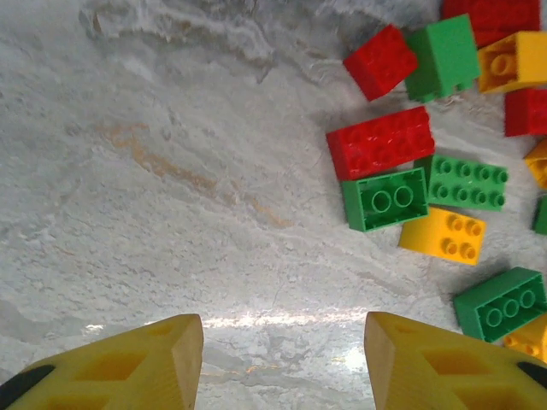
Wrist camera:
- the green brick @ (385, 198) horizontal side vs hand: Right
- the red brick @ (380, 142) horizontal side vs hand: Right
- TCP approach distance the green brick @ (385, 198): 12.1cm
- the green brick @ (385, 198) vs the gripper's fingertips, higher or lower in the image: Higher
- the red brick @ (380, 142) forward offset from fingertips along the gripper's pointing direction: 13.3cm
